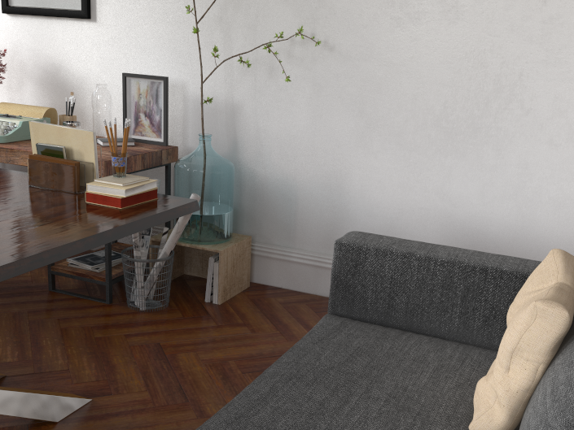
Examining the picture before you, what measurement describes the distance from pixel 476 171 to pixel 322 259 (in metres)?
0.97

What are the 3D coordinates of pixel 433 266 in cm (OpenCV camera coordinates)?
(53, 18, 257)

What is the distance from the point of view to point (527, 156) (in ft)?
11.2

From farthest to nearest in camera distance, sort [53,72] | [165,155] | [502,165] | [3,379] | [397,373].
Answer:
1. [53,72]
2. [165,155]
3. [502,165]
4. [3,379]
5. [397,373]

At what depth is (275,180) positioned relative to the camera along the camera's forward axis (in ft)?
13.1

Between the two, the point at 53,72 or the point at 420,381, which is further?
the point at 53,72

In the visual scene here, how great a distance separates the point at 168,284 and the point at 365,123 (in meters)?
1.32

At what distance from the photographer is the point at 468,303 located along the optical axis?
2.54 metres

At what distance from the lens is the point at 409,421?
6.30 ft

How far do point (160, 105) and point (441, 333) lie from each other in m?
2.13

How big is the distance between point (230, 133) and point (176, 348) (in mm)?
1353

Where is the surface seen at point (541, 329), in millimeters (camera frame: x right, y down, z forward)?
(621, 280, 1727)

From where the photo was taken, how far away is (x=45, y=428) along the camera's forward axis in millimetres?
2522

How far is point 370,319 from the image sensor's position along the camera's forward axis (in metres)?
2.72

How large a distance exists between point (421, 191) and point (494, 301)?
4.08 ft

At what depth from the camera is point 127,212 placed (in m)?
2.52

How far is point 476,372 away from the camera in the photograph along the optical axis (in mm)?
2246

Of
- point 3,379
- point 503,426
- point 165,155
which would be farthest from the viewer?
point 165,155

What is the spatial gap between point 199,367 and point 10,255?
1.25 meters

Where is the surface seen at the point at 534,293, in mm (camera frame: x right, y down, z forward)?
(678, 213, 1940)

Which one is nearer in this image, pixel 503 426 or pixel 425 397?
pixel 503 426

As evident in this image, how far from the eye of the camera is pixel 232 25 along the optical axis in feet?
12.9

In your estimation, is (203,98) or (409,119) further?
(203,98)
